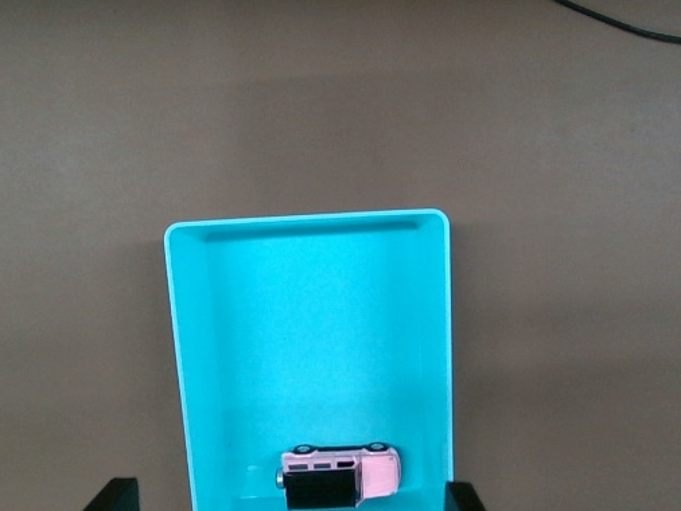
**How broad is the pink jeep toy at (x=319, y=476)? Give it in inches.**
2.3 in.

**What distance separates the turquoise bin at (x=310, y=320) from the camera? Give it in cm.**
53.9 cm.

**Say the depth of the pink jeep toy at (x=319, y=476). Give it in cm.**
51.9 cm.

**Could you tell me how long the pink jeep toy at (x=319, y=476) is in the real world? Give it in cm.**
12.7 cm.

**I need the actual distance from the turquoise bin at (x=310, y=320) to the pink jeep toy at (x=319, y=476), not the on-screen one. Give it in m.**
0.157 m.

